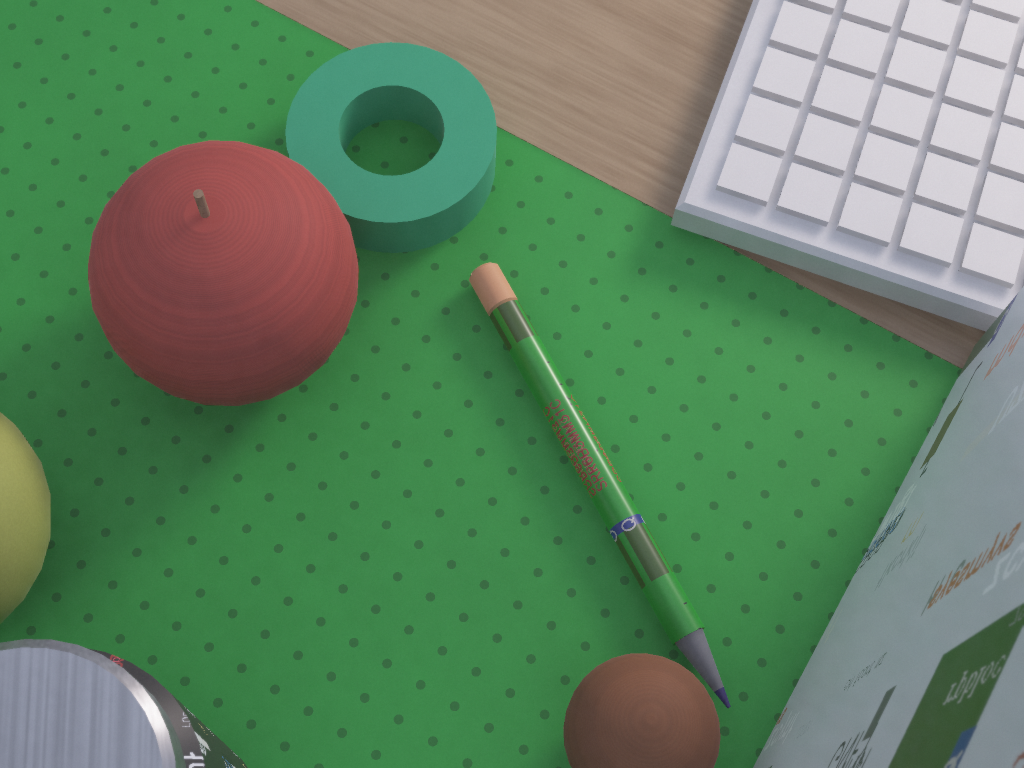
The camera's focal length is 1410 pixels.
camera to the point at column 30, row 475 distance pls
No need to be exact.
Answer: Its depth is about 0.36 m.
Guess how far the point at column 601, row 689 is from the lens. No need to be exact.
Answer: Maybe 0.35 m.
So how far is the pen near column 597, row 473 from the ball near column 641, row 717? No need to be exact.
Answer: 0.08 m
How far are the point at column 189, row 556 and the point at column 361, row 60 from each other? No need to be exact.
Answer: It's about 0.16 m.
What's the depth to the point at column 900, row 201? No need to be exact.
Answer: About 0.42 m from the camera.
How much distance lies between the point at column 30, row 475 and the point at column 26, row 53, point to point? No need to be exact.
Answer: I get 0.17 m.
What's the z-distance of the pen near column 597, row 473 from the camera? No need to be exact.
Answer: Estimated at 0.40 m.
